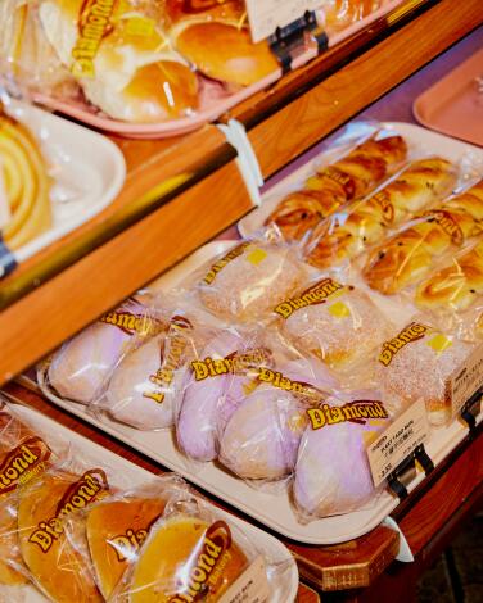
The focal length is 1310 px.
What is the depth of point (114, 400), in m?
1.129
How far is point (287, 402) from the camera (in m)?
1.085
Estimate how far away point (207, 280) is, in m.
1.271
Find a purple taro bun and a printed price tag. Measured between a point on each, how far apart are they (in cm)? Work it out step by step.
Purple taro bun: at (210, 399), depth ≈ 109.7 cm
Printed price tag: at (398, 441), depth ≈ 105.6 cm
Offset in the image plane ≈ 15.6 cm
Depth offset = 109.7 - 105.6 = 4.1 cm
Distance = sqrt(offset in the image plane^2 + depth offset^2) = sqrt(15.6^2 + 4.1^2) = 16.1 cm
